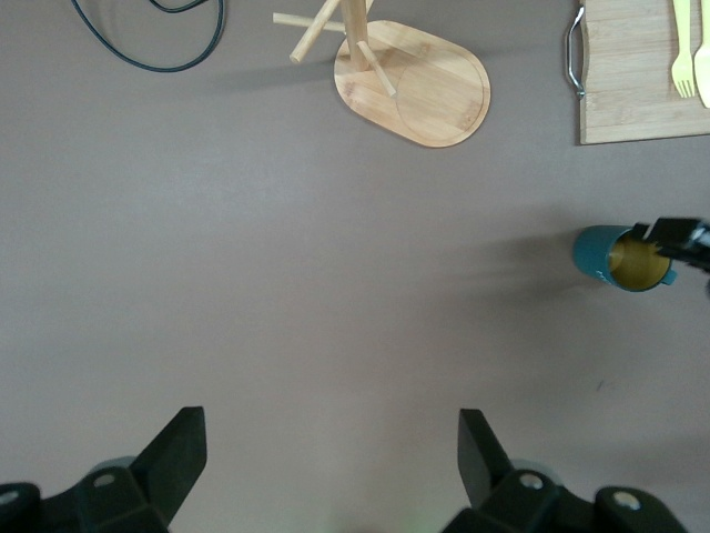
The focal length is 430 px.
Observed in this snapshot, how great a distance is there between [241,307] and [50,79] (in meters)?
0.425

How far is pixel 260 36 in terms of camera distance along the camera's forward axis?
0.593 meters

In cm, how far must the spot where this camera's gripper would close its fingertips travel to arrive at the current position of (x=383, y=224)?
48.2

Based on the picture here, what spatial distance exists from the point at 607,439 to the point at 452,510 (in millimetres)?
268

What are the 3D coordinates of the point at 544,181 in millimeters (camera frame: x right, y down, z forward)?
(263, -127, 607)

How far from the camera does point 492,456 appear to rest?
11.8 centimetres

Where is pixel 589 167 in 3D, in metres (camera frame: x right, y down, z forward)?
(0.326, -0.147, 0.602)

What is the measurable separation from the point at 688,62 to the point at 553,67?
0.545 feet

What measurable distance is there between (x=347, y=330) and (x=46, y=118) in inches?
21.28

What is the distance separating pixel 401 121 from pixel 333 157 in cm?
10.6

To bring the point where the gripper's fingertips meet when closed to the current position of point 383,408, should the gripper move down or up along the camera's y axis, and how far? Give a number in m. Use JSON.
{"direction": "down", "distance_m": 0.151}

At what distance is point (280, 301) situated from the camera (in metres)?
0.650

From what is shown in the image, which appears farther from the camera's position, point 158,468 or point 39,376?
point 39,376

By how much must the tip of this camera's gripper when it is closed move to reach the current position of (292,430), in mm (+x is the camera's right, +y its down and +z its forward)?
(-95, 190, 517)

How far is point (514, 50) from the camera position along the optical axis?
0.582m

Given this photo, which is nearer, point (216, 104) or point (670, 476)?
point (216, 104)

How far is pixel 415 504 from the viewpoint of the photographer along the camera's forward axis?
2.271 ft

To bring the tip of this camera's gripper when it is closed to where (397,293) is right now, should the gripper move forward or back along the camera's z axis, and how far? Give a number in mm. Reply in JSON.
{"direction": "forward", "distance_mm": 476}

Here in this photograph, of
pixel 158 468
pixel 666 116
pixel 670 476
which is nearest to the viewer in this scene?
pixel 158 468

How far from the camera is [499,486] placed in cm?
10.5

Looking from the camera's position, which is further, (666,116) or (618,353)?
(618,353)

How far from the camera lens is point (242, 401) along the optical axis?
0.677 meters

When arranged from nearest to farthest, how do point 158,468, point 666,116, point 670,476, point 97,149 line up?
1. point 158,468
2. point 666,116
3. point 97,149
4. point 670,476

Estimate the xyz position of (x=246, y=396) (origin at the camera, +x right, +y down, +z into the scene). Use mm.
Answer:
(-176, 198, 675)

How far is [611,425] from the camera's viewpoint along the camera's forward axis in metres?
0.658

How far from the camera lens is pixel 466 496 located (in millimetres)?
686

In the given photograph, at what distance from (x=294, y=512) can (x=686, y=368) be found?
65.1 centimetres
